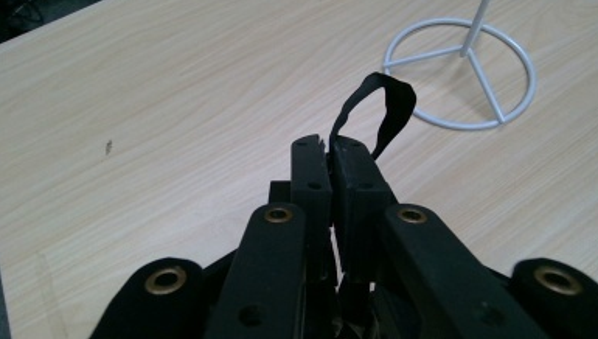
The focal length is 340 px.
[request] Is the spot at pixel (241, 28) nearer to the point the photo was taken from than the spot at pixel (351, 252)? Format: JSON
[reply] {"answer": false}
[request] Out of the spot at pixel (288, 252) and the spot at pixel (39, 89), which is closer in? Format: JSON
[reply] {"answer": "spot at pixel (288, 252)"}
[request] Which is the far one, the spot at pixel (299, 271) or the spot at pixel (271, 2)? Format: JSON
[reply] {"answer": "spot at pixel (271, 2)"}
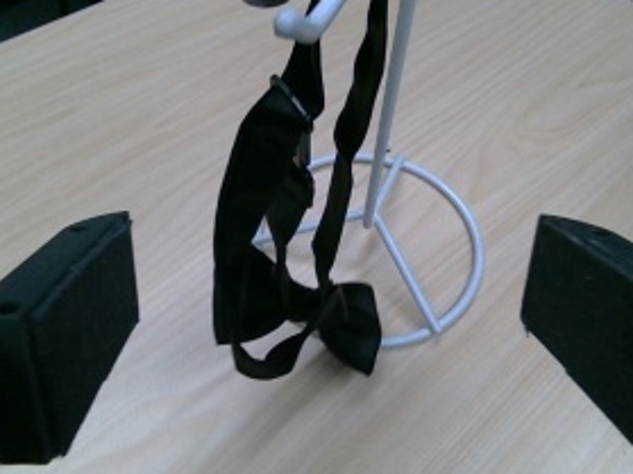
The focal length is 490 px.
[request] Is the spot at pixel (581, 182) nearer to the point the photo was taken from than the spot at pixel (629, 352)? Format: JSON
[reply] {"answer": false}
[request] Out of the spot at pixel (241, 178) and the spot at pixel (332, 334), which is closer in? Format: JSON
[reply] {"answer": "spot at pixel (241, 178)"}
